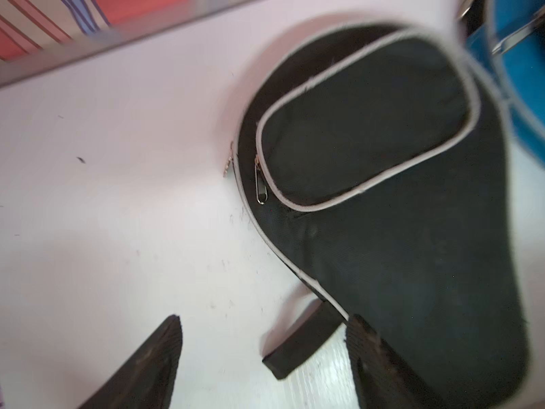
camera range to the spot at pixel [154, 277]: 0.210m.
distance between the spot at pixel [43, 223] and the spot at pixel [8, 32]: 0.174m.
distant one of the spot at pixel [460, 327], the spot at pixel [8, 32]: The spot at pixel [8, 32].
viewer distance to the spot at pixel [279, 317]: 0.209m.
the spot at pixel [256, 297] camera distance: 0.209m.
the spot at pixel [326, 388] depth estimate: 0.209m.
